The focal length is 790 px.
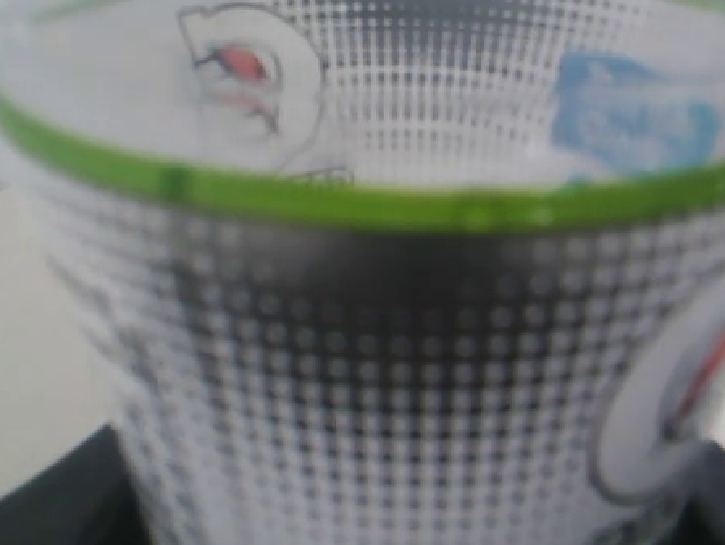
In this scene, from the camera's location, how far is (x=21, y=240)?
1.044ft

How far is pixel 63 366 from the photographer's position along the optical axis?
255 mm

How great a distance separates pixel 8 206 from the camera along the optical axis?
339 mm

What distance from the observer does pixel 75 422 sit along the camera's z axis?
0.771 ft

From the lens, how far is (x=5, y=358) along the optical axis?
10.16 inches

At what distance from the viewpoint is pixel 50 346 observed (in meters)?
0.263
